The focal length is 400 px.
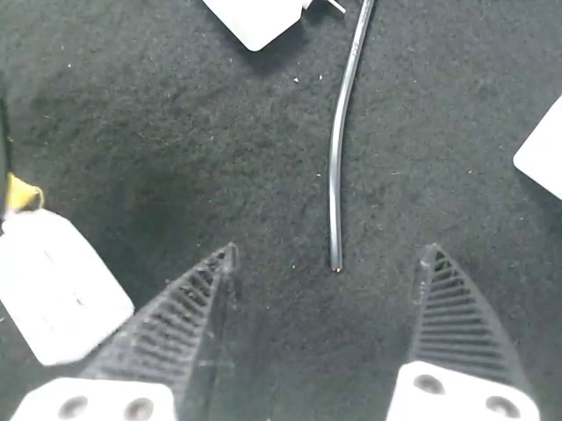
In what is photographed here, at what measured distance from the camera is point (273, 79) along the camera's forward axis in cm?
17.0

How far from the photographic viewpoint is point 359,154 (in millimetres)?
165

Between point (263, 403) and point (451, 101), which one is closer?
point (263, 403)

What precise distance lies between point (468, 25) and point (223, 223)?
137mm

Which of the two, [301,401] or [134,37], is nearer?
[301,401]

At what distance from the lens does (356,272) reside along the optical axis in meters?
0.157

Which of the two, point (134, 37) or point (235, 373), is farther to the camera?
point (134, 37)

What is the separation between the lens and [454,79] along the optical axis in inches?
6.73

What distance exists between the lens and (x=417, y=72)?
0.561ft

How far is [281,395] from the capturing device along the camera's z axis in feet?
0.489

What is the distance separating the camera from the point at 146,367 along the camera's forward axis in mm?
82

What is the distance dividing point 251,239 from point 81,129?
8.4cm

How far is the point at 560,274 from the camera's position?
15.8cm

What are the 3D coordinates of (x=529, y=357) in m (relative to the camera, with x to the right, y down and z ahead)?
(0.097, 0.058, 0.152)

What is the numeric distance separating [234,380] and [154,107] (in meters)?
0.113

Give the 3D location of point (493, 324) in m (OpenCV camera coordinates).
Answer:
(0.050, 0.027, 0.092)

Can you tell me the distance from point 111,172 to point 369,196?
105 mm

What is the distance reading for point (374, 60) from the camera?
17.2cm

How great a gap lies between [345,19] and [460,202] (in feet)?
0.302

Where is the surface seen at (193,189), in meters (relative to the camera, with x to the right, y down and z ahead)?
(-0.033, -0.006, 0.161)

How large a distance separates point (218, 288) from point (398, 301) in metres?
0.081
